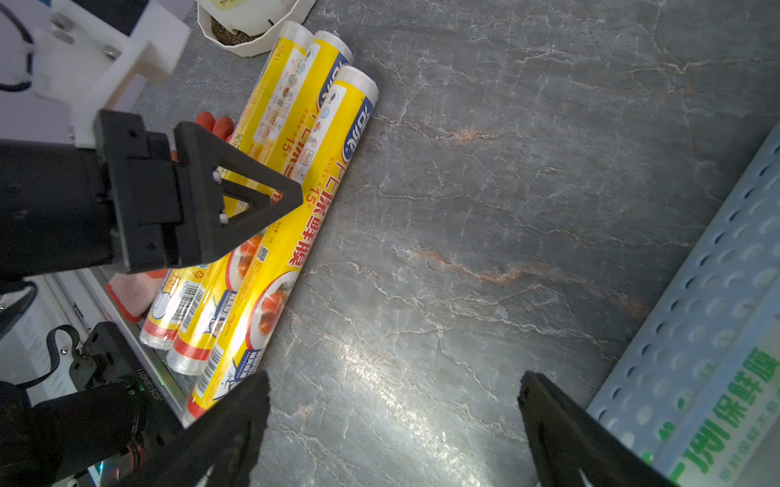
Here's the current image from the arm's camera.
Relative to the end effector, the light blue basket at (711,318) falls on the right.
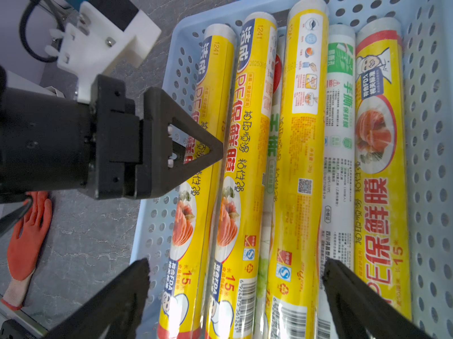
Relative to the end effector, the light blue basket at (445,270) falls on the right.
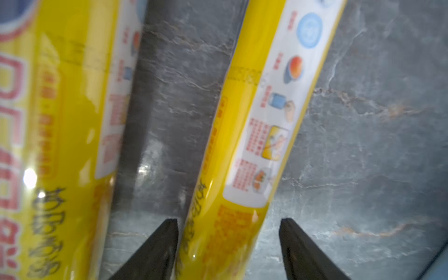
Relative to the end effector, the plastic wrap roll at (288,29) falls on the right.
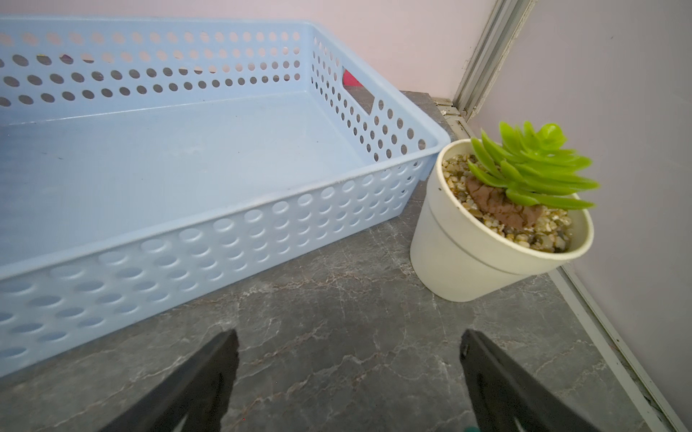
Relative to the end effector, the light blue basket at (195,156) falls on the left.
